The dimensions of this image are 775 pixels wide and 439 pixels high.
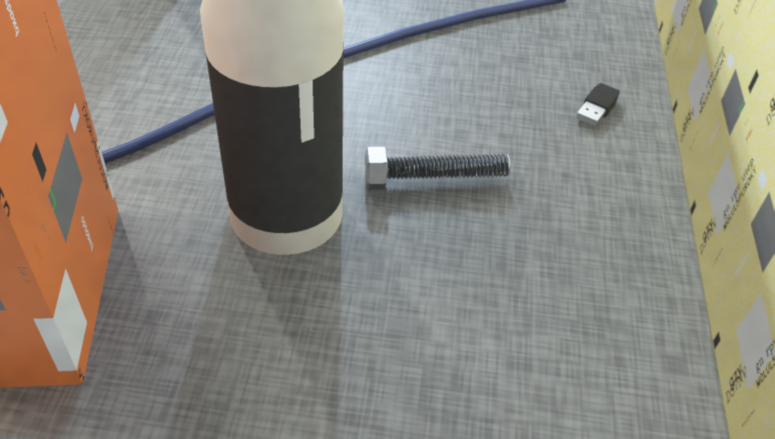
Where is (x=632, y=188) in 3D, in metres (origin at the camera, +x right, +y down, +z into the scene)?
(0.126, -0.016, 0.411)

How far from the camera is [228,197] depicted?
362 mm

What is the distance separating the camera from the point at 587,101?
0.448 meters

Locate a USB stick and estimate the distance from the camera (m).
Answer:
(598, 104), 0.445 m

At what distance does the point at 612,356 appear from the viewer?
34.1 centimetres

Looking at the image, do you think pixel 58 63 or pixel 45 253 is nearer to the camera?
pixel 45 253

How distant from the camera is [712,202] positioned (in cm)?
84.2

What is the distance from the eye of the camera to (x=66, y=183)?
12.01 inches

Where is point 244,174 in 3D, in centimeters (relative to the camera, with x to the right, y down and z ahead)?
(-6.0, -1.9, 33.7)

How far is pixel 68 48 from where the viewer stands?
1.022 ft

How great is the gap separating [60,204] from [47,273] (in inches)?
1.17

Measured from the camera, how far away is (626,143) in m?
0.435

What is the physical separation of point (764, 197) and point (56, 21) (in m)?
0.620

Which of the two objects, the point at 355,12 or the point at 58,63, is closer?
the point at 58,63

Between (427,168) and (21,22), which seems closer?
(21,22)

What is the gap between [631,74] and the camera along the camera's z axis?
47.7 centimetres

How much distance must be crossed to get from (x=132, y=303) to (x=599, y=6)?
354 millimetres

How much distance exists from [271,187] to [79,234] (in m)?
0.079
